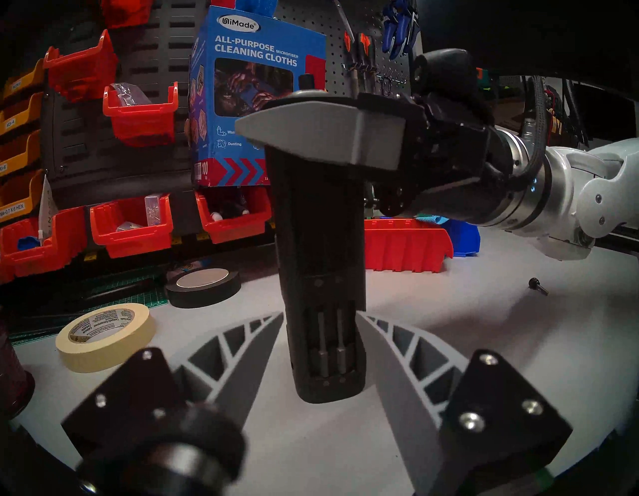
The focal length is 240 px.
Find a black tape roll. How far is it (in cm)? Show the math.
Pixel: (198, 288)
Edges: (167, 296), (239, 278)
Size in pixels = √((239 - 167)² + (296 - 278)²) = 74 px
Real size ≈ 10.6 cm
Depth = focal length · real size / size in pixels = 240 · 10.6 / 74 = 34.4 cm
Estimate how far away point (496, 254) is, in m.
0.45
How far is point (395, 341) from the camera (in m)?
0.10
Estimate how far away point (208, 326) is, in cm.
27.9
